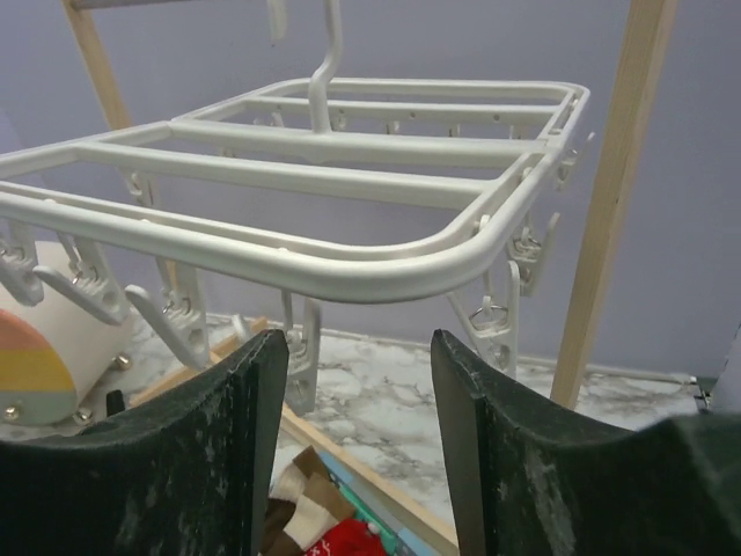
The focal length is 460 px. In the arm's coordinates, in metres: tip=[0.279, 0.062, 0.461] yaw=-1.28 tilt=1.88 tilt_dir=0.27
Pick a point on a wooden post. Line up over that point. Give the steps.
Wooden post: at (642, 20)
Where the gripper would land: (356, 340)
Gap right in the image ≈ 0.113 m
Gap up in the image ≈ 0.078 m
Image right, in the arm's axes = (cos(yaw), sin(yaw)) = (cos(-1.28), sin(-1.28)) = (0.287, -0.958)
Image up, in the arm's axes = (-sin(yaw), cos(yaw)) = (0.958, 0.287)
Move = gap right * image right + gap up * image up = 0.113 * (0.287, -0.958) + 0.078 * (0.958, 0.287) = (0.107, -0.086) m
Goal = tip + move = (0.279, 0.062) + (0.107, -0.086) = (0.386, -0.024) m
Distance to move = sqrt(0.107^2 + (-0.086)^2) = 0.137 m
Lined up to begin with (within 0.02 m)? 0.137 >= 0.02, so no
